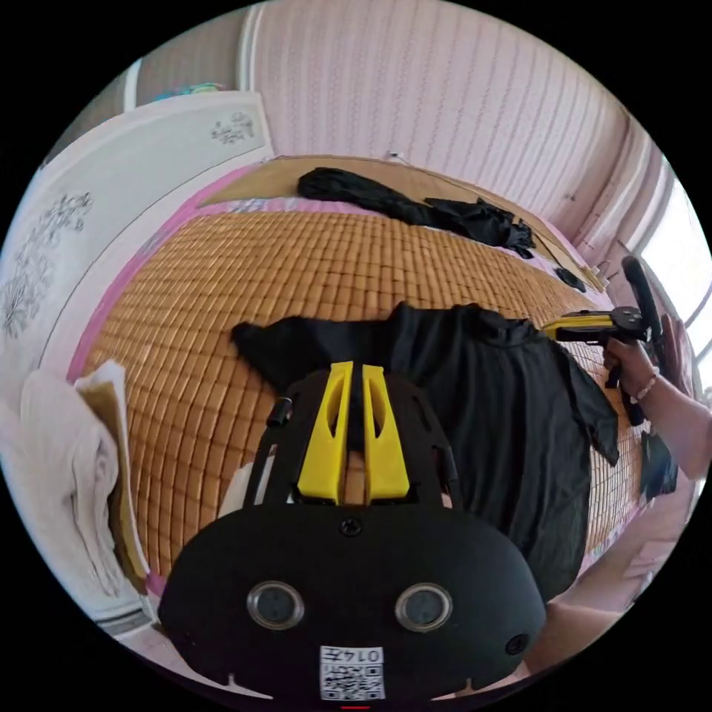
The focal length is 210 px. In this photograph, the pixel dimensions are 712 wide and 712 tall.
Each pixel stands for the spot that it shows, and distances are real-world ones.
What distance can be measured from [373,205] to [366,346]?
593mm

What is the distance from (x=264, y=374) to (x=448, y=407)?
28.8cm

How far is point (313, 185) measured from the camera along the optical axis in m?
0.626

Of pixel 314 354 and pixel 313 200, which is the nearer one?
pixel 314 354

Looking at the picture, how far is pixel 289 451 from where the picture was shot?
70 mm

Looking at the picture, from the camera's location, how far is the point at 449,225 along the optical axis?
1.986 feet

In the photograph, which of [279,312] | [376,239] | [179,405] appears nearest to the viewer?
[179,405]

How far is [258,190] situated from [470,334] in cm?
103.4

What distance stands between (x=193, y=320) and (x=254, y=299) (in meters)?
0.138

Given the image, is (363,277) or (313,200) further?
(313,200)

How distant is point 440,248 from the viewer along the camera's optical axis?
1.772 ft

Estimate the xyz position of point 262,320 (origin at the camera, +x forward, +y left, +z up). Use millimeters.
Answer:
(352, 176, 77)

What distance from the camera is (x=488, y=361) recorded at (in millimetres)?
356

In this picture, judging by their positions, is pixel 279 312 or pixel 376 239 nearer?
pixel 279 312

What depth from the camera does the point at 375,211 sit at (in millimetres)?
609

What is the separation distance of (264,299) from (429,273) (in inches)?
14.96

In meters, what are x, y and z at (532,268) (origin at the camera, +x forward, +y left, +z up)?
(0.604, -0.689, 0.377)

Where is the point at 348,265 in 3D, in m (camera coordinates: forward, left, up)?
(0.441, 0.024, 0.219)

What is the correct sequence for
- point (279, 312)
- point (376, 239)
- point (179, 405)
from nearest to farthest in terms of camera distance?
1. point (179, 405)
2. point (279, 312)
3. point (376, 239)

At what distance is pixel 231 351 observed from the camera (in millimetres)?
318

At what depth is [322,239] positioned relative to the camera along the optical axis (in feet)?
1.598

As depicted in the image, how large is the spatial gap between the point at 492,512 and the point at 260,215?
0.953m

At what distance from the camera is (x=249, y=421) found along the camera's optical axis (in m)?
0.269
